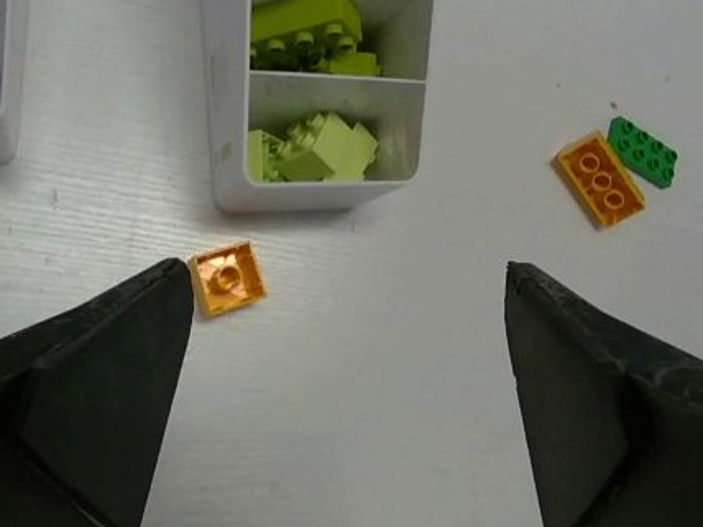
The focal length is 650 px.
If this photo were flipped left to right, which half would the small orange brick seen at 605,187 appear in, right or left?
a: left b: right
a
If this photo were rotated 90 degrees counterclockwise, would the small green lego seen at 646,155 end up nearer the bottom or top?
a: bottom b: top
b
